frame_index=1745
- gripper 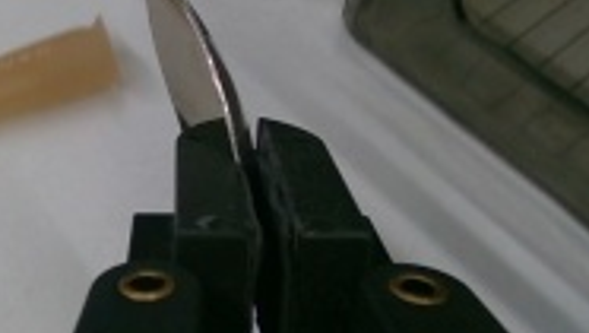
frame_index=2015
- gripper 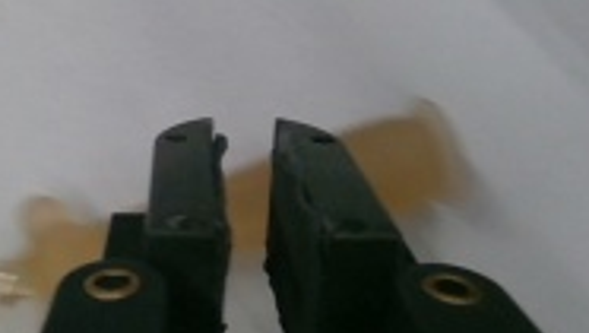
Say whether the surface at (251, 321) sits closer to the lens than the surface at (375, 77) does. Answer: Yep
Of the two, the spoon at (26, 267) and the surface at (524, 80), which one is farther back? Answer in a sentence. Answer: The farther one is the surface at (524, 80).
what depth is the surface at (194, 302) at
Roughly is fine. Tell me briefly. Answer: Close to 7 cm.
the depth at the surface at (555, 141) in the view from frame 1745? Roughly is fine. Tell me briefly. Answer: Close to 17 cm.
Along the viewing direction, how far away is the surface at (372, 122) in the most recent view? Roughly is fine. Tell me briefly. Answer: Approximately 15 cm.
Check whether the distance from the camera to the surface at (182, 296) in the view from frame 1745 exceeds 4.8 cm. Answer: Yep
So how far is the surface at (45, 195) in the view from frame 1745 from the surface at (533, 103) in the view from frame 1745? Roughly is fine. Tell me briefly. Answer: About 12 cm apart.
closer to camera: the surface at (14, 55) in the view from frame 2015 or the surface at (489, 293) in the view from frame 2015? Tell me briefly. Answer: The surface at (489, 293) in the view from frame 2015.
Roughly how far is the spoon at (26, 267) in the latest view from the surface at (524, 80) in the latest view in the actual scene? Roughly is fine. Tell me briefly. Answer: Estimated: 11 cm.
